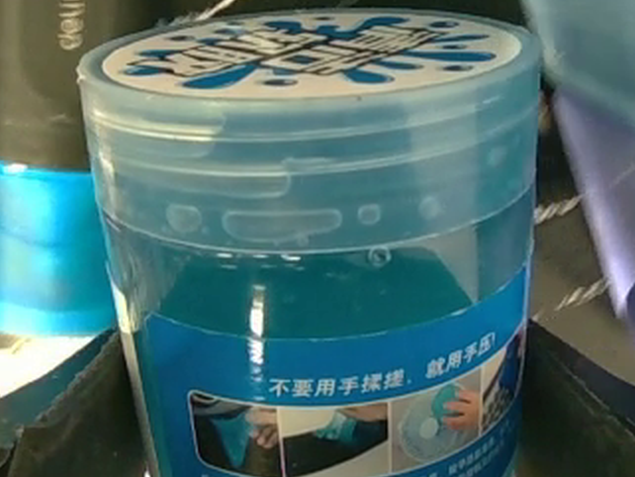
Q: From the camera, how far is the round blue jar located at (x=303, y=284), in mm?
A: Roughly 90 millimetres
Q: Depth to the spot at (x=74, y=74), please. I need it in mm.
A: Roughly 125 millimetres
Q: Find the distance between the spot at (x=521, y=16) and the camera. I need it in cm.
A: Roughly 15.0 centimetres
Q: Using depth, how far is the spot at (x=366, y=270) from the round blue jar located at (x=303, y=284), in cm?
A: Roughly 0.7 centimetres
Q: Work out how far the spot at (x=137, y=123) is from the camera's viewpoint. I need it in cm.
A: Roughly 8.8 centimetres
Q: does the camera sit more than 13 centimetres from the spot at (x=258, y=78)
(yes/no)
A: No
